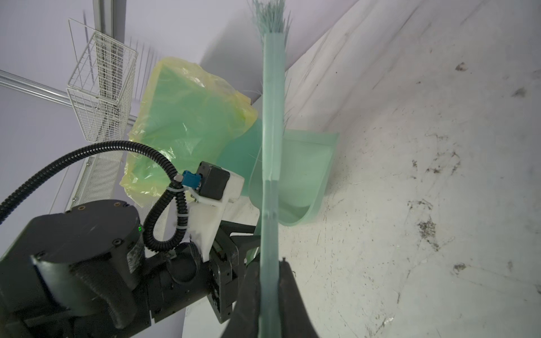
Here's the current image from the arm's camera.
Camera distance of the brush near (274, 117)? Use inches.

roughly 3.7 inches

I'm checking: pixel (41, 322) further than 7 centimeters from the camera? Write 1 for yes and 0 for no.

1

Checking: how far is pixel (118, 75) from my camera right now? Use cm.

roughly 54.6 centimeters

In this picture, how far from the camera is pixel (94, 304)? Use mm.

roughly 135 millimeters

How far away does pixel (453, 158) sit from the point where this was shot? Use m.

roughly 0.195 meters

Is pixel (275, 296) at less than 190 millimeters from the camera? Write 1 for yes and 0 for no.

1

